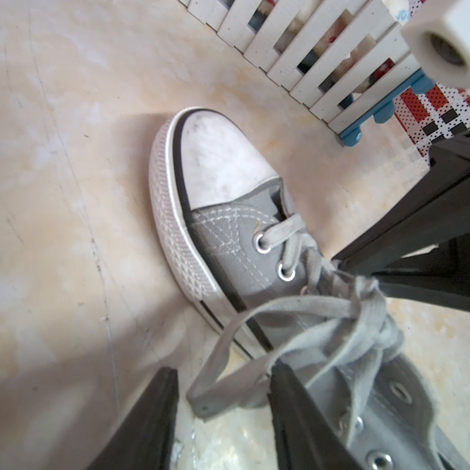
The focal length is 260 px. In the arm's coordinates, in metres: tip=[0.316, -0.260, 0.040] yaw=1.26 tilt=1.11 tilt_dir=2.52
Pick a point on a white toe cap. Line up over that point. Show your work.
White toe cap: at (224, 167)
Where the gripper would land: (222, 381)
Offset right in the image ≈ -0.008 m
Offset up in the image ≈ 0.083 m
Image right, in the arm's axes = (cos(yaw), sin(yaw)) = (cos(1.26), sin(1.26)) = (0.306, 0.952)
Image up, in the arm's axes = (-sin(yaw), cos(yaw)) = (-0.952, 0.306)
Move = offset right · image right + offset up · image up = -0.008 · (0.306, 0.952) + 0.083 · (-0.952, 0.306) = (-0.081, 0.018) m
Target = tip + move = (0.316, -0.260) + (-0.081, 0.018) = (0.235, -0.242) m
Length of the move = √((-0.081)² + 0.018²) = 0.083 m
Already lined up (within 0.02 m)? 0.083 ≥ 0.02, so no
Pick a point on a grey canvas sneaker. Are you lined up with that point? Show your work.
Grey canvas sneaker: at (302, 314)
Where the gripper would land: (222, 381)
Offset right in the image ≈ 0.029 m
Offset up in the image ≈ 0.023 m
Image right, in the arm's axes = (cos(yaw), sin(yaw)) = (cos(1.26), sin(1.26)) = (0.306, 0.952)
Image up, in the arm's axes = (-sin(yaw), cos(yaw)) = (-0.952, 0.306)
Move = offset right · image right + offset up · image up = 0.029 · (0.306, 0.952) + 0.023 · (-0.952, 0.306) = (-0.013, 0.035) m
Target = tip + move = (0.316, -0.260) + (-0.013, 0.035) = (0.303, -0.225) m
Length of the move = √((-0.013)² + 0.035²) = 0.037 m
Lined up (within 0.02 m)? 0.037 ≥ 0.02, so no
